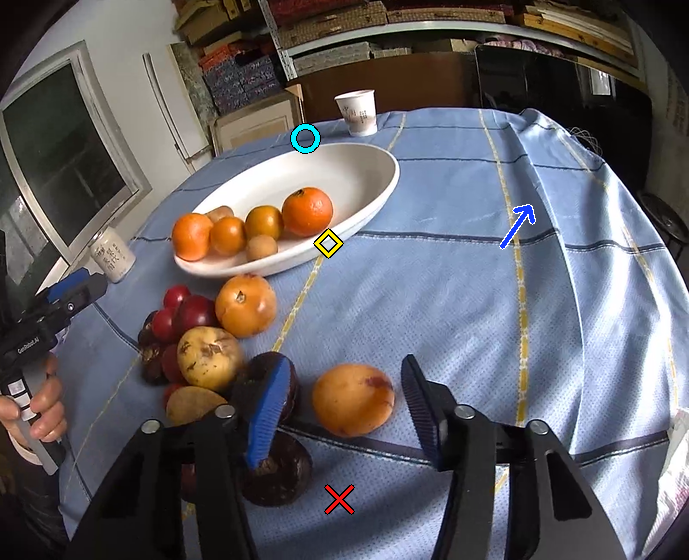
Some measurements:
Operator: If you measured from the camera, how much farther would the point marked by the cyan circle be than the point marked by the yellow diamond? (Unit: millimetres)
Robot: roughly 318 millimeters
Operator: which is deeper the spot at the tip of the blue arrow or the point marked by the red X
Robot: the spot at the tip of the blue arrow
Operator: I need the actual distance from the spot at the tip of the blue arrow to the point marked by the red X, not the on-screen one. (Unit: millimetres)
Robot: roughly 271 millimeters
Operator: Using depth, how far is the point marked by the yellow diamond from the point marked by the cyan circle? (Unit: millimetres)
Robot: roughly 445 millimeters
